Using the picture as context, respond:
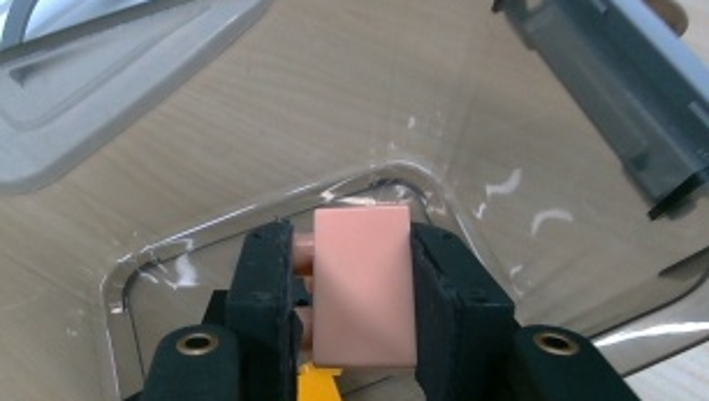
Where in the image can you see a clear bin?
[557,170]

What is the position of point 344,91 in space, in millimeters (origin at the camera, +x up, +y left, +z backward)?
(52, 6, -244)

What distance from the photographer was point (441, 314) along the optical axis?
82 millimetres

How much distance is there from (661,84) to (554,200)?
57 mm

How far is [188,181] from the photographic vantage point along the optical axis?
26.0 centimetres

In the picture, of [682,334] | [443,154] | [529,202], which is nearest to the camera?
[682,334]

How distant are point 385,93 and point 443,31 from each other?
44 mm

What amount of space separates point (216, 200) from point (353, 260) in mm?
193

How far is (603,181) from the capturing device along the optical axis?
174 mm

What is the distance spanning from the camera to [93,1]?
357 millimetres

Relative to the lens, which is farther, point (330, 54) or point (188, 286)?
point (188, 286)

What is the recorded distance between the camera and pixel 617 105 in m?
0.159

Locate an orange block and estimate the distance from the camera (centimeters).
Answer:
(313, 397), 20.1 centimeters

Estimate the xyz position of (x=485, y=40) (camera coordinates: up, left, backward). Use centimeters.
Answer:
(6.3, -5.1, -20.9)

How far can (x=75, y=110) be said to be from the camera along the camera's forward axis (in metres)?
0.191

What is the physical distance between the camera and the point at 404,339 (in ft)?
0.319

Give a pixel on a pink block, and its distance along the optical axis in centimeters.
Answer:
(364, 286), 10.4 centimeters

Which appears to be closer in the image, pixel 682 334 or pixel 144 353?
pixel 682 334

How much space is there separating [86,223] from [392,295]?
20.8 centimetres

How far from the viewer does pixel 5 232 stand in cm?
20.0
